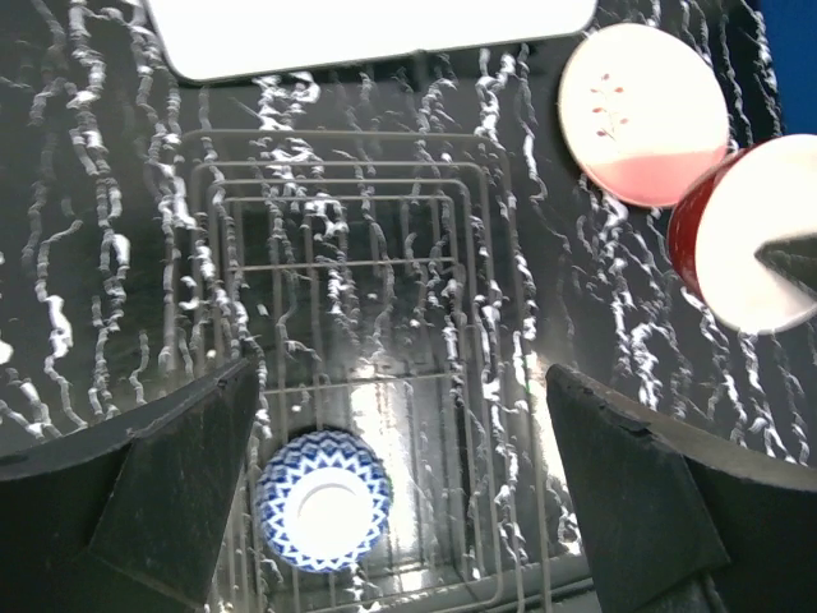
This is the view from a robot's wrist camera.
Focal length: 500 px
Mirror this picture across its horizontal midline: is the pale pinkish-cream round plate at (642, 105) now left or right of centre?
right

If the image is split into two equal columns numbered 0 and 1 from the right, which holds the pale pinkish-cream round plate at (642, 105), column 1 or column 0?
column 0

